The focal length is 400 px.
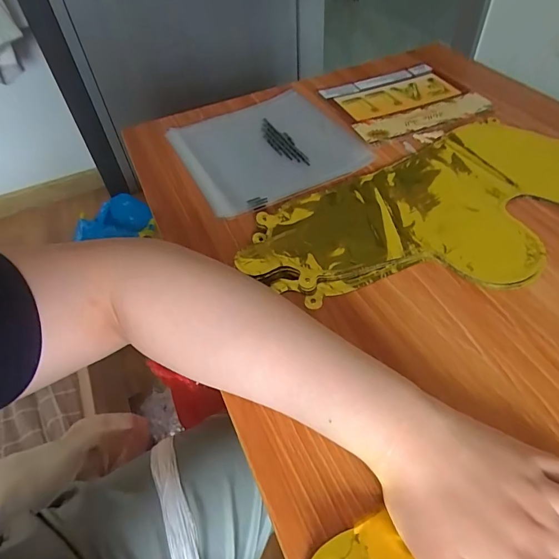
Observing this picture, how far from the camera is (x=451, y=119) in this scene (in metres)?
0.51

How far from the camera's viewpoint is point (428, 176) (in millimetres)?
444

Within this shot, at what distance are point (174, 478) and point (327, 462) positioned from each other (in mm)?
268

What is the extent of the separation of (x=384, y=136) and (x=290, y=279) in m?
0.25

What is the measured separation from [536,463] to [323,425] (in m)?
0.13

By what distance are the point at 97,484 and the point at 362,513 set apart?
1.200 feet

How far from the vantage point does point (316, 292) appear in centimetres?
35.6

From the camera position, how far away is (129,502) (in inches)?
17.15

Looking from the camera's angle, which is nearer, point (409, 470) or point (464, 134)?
point (409, 470)

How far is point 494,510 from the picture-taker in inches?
8.24

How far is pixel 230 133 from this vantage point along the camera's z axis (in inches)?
20.50

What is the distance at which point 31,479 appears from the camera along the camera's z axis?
0.53m

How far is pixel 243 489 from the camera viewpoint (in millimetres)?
456

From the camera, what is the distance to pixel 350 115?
538 millimetres

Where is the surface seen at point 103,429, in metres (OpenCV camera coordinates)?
(-0.261, 0.222, 0.592)

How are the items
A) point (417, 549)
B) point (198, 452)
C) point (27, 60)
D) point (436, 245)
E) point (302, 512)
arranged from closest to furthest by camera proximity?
point (417, 549), point (302, 512), point (436, 245), point (198, 452), point (27, 60)

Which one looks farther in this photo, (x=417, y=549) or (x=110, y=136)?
(x=110, y=136)

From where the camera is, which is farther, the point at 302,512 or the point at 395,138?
the point at 395,138

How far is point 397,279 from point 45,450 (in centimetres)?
52.9

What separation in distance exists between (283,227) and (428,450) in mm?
242

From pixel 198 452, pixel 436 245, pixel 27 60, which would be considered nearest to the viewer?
pixel 436 245

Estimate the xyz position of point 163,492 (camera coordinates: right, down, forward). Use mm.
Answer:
(-129, 236, 442)

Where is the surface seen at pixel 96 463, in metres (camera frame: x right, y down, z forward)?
(-0.256, 0.258, 0.560)
